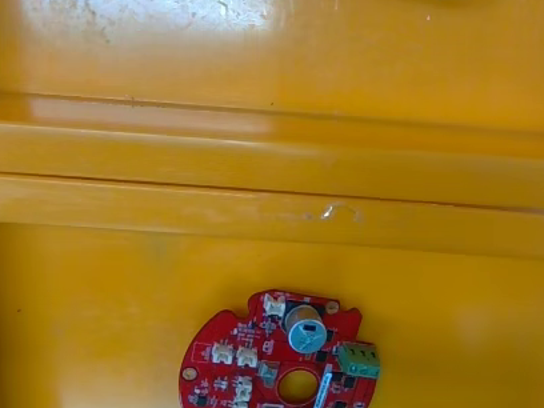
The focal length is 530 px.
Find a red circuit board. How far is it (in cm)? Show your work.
Location: (243, 391)
Endpoints: (181, 397), (337, 363)
Size in pixels = √((337 - 181)² + (397 - 363)²) = 160 px
Physical size ≈ 7.3 cm
Distance from the camera = focal length × physical size / size in pixels = 530 × 7.3 / 160 = 24.2 cm
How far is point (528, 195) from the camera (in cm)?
15.9
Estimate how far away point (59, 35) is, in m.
0.202
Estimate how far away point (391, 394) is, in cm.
25.4
